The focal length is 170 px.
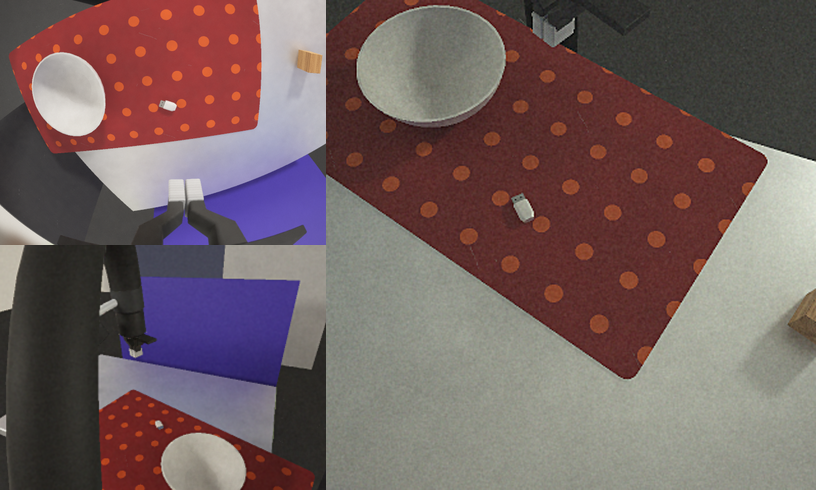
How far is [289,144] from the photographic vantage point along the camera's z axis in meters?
0.371

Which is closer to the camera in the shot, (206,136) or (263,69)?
(263,69)

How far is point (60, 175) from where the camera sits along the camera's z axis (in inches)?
21.45

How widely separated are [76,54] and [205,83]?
254 millimetres

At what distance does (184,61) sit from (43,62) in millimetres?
258

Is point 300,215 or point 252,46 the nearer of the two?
point 252,46

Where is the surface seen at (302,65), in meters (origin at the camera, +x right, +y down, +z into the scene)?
(0.290, -0.118, 0.247)

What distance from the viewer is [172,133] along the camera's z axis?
1.175 feet

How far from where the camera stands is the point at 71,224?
0.486m

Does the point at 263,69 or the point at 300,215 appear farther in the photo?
the point at 300,215

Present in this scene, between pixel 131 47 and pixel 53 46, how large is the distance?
17.0 centimetres

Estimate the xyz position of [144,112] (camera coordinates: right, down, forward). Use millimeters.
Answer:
(-39, -20, 335)

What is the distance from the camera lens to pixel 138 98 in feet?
1.050

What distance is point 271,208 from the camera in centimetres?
46.9

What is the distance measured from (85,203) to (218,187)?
54.2 cm

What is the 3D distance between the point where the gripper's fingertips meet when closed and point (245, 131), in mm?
307

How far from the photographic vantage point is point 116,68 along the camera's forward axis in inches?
11.42

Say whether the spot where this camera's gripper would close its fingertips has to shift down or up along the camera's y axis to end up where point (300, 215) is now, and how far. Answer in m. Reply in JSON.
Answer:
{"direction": "down", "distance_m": 0.282}

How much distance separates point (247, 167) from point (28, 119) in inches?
29.63

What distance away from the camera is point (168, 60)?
28.0 cm

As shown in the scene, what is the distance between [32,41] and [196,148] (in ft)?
1.485

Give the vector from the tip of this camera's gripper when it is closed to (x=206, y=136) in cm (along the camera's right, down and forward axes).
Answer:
(8.3, -1.5, 25.5)

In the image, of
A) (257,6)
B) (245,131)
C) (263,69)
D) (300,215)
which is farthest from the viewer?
(300,215)

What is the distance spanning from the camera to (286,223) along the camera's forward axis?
0.391m

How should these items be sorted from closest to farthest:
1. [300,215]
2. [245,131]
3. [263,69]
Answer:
[263,69]
[245,131]
[300,215]

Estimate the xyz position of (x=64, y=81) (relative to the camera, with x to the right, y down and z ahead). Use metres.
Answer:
(-0.205, -0.085, 0.298)
